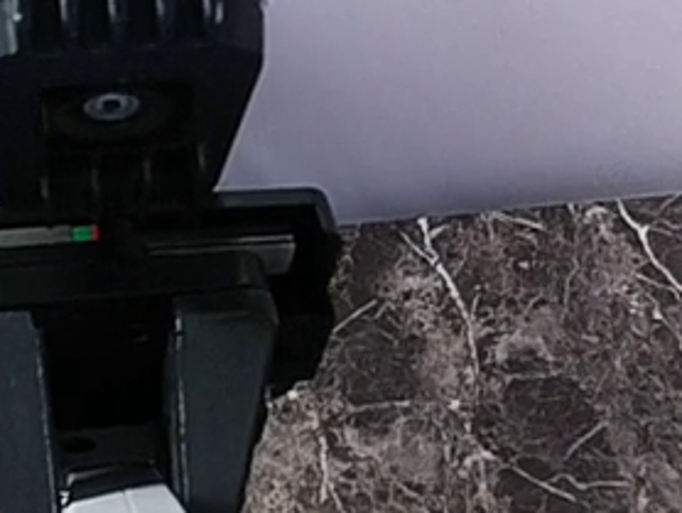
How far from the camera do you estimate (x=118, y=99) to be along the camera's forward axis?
9.8 cm

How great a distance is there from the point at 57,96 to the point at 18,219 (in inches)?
2.65

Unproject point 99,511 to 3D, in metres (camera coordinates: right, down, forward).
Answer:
(-0.037, 0.040, 0.124)

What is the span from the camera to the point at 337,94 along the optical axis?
25.25 inches

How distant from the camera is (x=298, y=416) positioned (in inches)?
20.70

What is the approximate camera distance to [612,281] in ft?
1.93

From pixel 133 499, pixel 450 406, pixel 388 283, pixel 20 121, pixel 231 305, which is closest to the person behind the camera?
pixel 20 121

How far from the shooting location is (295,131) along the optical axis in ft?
2.16

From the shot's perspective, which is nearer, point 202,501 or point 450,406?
point 202,501

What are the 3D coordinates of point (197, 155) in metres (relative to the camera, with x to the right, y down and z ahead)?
(-0.020, -0.014, 0.117)

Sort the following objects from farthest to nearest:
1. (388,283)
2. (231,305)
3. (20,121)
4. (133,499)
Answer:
(388,283), (231,305), (133,499), (20,121)

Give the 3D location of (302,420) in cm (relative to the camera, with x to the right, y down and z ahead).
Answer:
(-2.3, 10.3, 52.1)

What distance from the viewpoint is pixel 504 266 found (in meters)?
0.61

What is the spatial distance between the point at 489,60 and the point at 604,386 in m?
0.26

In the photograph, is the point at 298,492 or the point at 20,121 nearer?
the point at 20,121

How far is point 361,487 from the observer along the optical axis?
0.48 m

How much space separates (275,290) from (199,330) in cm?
3.1

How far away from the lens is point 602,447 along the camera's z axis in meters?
0.48

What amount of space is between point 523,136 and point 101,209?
584 millimetres

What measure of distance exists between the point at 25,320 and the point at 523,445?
40.4 centimetres

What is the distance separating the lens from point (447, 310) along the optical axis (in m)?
0.58

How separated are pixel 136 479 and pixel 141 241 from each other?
45 mm
